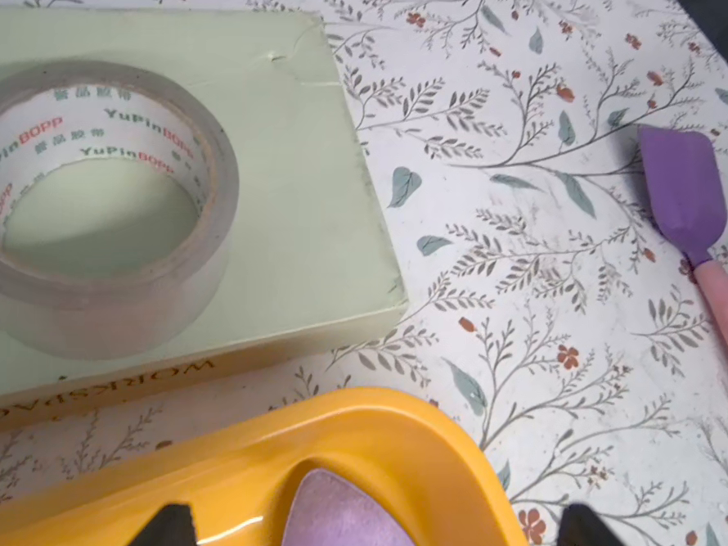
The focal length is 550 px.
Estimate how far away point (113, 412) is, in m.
0.233
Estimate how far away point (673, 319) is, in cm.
35.5
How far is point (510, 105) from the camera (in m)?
0.401
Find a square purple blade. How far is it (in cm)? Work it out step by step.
Position in the image: (680, 155)
Edge pixels: (675, 130), (698, 262)
Span in pixels = √((698 − 675)² + (262 − 130)²) = 134 px
Physical span ≈ 9.1 cm
Depth = focal length × physical span ÷ span in pixels = 550 × 9.1 ÷ 134 = 37.4 cm
